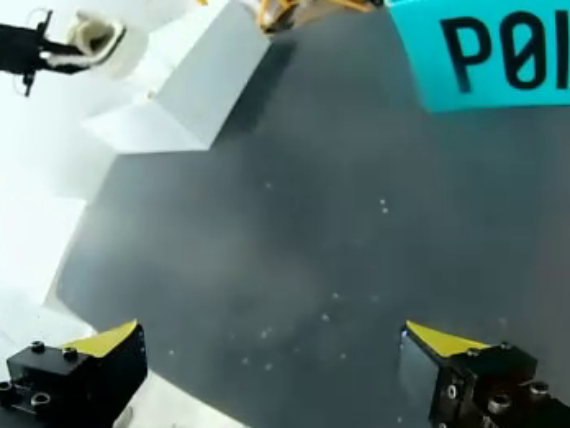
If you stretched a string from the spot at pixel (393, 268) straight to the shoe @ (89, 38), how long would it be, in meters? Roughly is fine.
0.51 meters
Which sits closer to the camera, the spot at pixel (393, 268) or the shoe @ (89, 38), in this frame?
The spot at pixel (393, 268)
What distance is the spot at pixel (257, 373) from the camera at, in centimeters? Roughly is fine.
34 centimeters
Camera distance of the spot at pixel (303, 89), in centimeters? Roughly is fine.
54 centimeters
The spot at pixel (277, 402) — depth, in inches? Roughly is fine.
12 inches
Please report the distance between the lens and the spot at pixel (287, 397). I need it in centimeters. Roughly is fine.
31 centimeters
